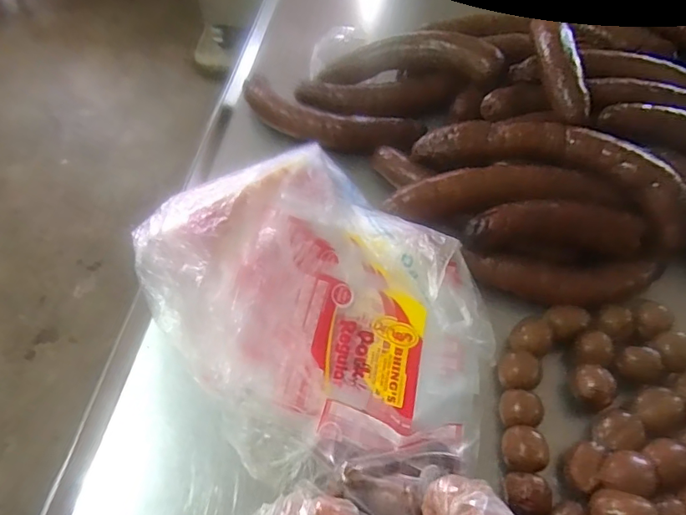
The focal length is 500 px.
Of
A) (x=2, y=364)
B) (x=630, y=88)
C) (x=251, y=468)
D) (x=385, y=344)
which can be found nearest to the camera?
(x=251, y=468)

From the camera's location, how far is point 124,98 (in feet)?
6.463

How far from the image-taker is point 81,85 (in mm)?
2043

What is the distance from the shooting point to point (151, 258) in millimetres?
460

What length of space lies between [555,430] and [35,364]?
140.1 cm

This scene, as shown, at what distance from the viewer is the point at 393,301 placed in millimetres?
486

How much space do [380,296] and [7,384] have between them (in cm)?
128.5

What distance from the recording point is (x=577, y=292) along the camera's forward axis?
0.467 metres

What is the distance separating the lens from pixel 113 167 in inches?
68.70

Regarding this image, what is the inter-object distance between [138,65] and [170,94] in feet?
0.713

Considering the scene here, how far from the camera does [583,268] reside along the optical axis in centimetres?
46.1

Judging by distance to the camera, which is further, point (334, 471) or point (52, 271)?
point (52, 271)

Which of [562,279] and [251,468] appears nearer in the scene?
[251,468]

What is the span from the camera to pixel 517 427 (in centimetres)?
40.2

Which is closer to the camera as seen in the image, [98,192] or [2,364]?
[2,364]

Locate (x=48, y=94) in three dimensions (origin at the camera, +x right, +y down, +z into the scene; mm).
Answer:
(-1204, -664, 2045)

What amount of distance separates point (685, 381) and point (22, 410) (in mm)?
1475

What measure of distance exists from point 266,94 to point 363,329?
1.097 feet

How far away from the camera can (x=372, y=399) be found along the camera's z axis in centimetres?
43.3

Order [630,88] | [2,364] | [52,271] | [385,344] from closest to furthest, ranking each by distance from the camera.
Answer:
[385,344] → [630,88] → [2,364] → [52,271]

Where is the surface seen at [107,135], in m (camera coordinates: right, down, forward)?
(-0.855, -0.441, 1.817)

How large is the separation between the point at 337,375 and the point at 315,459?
0.257 ft

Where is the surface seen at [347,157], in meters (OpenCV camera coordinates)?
(0.005, -0.120, 0.604)
